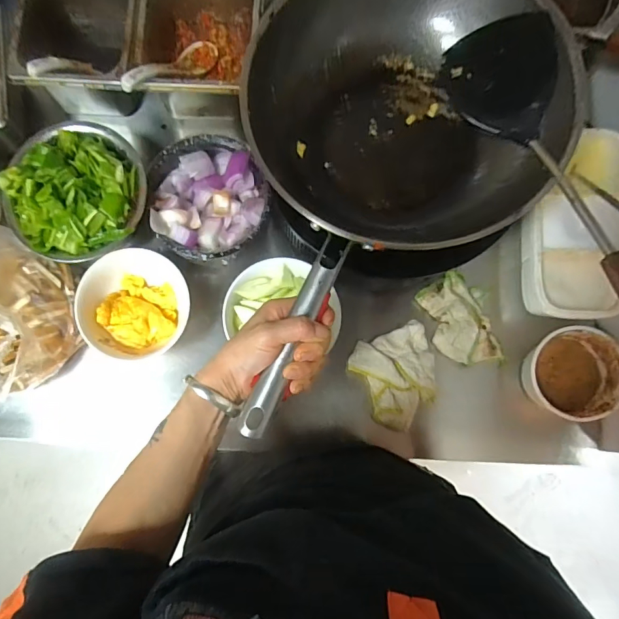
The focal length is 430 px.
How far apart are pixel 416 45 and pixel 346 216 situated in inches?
8.75

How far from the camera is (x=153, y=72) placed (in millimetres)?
564

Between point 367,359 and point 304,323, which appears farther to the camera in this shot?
point 367,359

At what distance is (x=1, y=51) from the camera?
553 millimetres

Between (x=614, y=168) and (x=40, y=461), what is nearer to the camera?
(x=614, y=168)

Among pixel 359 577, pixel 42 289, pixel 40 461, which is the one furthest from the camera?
pixel 40 461

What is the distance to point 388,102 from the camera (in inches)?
22.88

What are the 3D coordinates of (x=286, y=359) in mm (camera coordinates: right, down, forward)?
(-24, 48, 386)

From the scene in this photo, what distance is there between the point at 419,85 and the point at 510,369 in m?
0.389

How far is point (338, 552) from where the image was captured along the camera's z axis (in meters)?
0.234

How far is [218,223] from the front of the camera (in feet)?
1.956

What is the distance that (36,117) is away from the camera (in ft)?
2.180

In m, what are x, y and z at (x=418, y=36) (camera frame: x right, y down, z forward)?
(0.118, -0.309, 0.577)

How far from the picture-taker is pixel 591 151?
64.4cm

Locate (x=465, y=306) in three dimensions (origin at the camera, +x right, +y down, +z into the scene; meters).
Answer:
(0.196, 0.003, 0.601)

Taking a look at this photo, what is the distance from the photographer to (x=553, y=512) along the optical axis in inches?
53.39

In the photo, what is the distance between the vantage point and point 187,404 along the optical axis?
0.360 m

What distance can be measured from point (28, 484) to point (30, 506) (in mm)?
84

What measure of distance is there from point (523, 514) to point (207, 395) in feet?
4.482

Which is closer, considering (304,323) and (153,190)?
(304,323)

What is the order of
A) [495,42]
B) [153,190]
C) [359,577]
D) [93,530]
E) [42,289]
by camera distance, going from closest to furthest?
1. [359,577]
2. [93,530]
3. [495,42]
4. [42,289]
5. [153,190]

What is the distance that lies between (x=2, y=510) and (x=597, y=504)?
183.8 cm

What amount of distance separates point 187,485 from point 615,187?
2.062 ft
